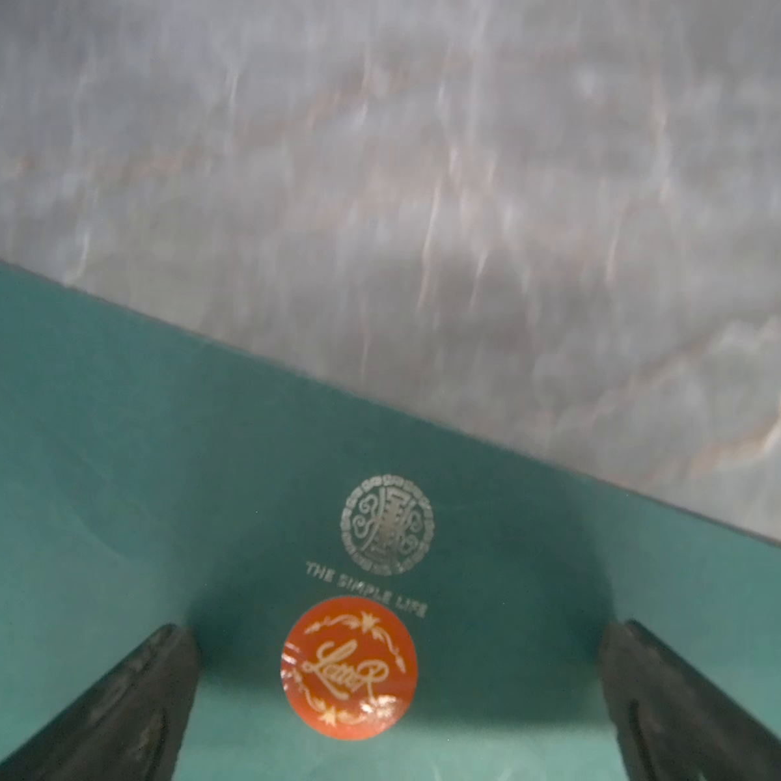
Going by the picture, should the dark green envelope be shifted right or left to make it less off-centre?
A: right B: left
A
If the gripper swept sideways toward the dark green envelope, which of its sides, right or left, would the gripper reach first, as seen from the camera?
A: left B: right
B
